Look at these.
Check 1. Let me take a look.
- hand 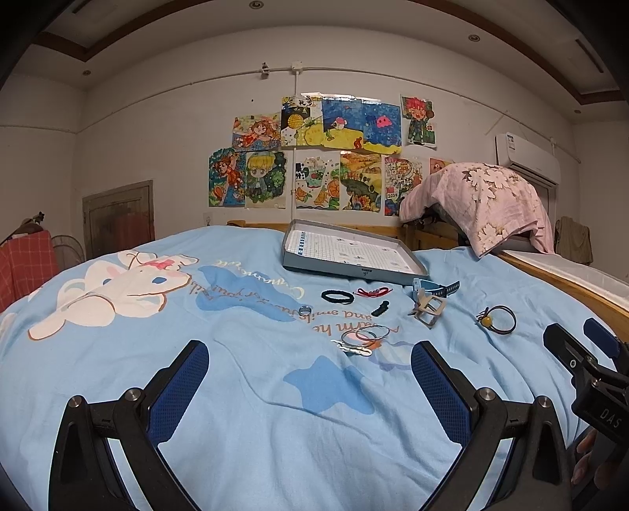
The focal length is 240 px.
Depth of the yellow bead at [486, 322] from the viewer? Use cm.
31 cm

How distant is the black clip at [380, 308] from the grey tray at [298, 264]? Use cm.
20 cm

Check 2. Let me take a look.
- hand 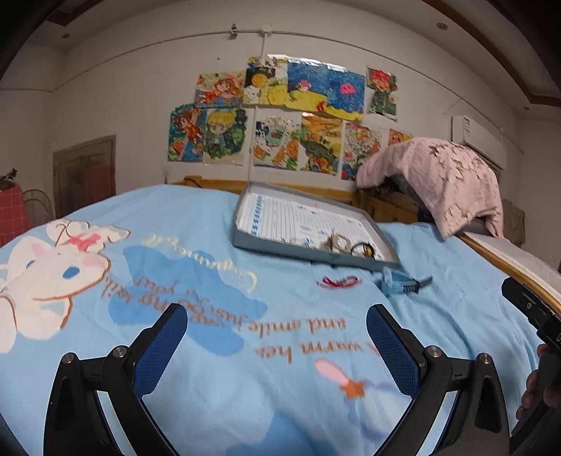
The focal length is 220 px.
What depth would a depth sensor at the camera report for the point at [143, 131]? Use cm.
108 cm

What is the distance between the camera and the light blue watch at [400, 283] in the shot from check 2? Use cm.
32 cm

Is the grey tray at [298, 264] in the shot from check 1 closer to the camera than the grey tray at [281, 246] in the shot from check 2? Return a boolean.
False

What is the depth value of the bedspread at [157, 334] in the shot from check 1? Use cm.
23 cm

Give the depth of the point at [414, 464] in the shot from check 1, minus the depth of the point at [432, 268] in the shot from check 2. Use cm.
-25 cm

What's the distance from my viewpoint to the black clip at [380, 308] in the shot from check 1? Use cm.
41 cm

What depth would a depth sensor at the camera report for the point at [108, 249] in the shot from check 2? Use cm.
23 cm

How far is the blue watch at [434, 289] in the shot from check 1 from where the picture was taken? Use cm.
46 cm

